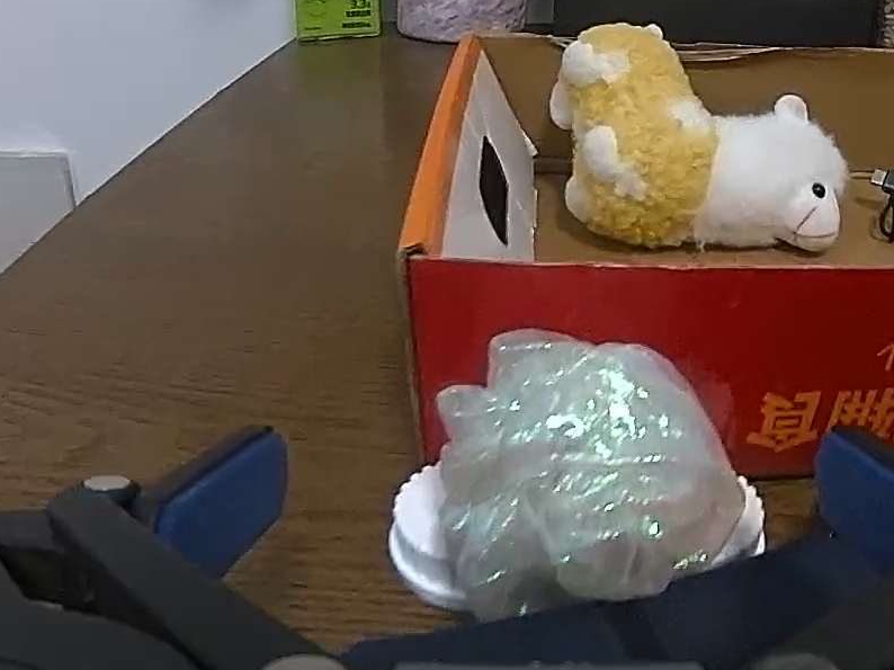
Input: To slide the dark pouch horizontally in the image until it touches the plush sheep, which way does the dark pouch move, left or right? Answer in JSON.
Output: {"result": "right"}
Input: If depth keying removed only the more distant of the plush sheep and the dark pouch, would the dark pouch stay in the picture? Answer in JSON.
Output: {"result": "yes"}
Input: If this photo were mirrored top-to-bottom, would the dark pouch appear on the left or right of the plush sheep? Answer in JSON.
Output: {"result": "left"}
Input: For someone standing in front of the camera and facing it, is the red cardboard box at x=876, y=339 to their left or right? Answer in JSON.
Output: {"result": "left"}
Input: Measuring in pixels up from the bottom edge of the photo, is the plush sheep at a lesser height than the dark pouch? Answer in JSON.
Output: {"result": "no"}
